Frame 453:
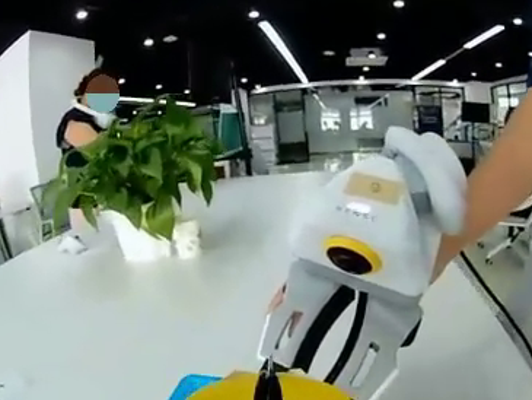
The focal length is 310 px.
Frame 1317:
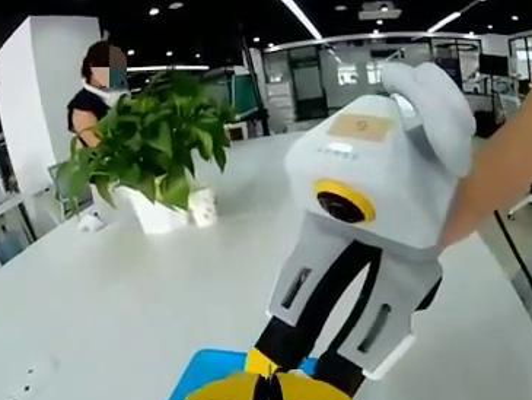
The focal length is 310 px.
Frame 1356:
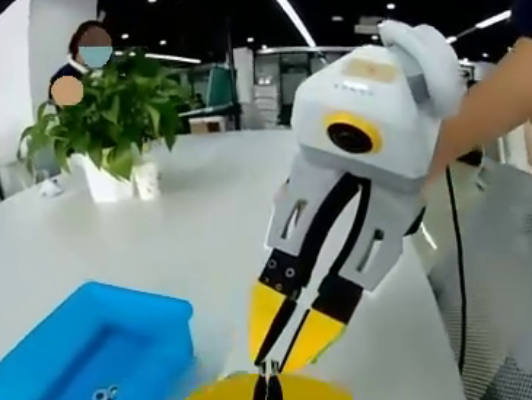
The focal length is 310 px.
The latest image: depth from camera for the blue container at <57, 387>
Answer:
17.8 centimetres
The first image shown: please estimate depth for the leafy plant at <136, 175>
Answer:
53.7 centimetres
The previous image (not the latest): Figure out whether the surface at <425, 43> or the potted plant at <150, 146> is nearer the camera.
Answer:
the potted plant at <150, 146>
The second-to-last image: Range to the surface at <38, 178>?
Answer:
261.0 centimetres
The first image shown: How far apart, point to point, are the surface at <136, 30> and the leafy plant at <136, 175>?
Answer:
380.8 centimetres
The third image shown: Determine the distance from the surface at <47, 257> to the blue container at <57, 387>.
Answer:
29.7 centimetres
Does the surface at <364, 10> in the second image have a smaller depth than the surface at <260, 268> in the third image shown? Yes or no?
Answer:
no
